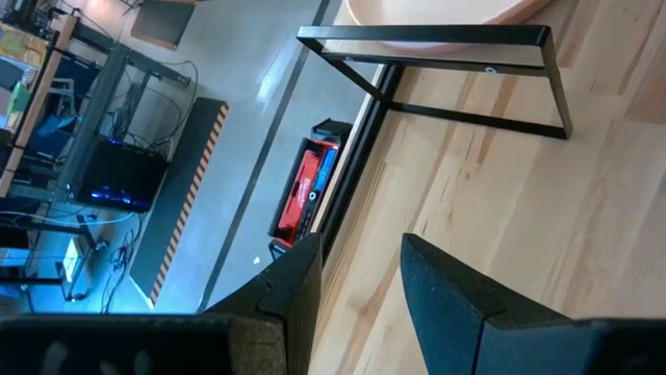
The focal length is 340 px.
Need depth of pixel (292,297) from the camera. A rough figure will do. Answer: Close to 7 centimeters.
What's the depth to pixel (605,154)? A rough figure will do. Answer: It's roughly 29 centimeters from the lens.
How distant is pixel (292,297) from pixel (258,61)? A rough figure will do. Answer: They're about 240 centimeters apart.
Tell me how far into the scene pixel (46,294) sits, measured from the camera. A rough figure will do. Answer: It's 315 centimeters away.
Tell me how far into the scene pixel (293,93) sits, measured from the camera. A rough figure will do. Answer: Depth: 194 centimeters.
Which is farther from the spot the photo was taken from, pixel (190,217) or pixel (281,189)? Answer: Pixel (190,217), I'd say.
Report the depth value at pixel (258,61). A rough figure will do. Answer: It's 224 centimeters away.
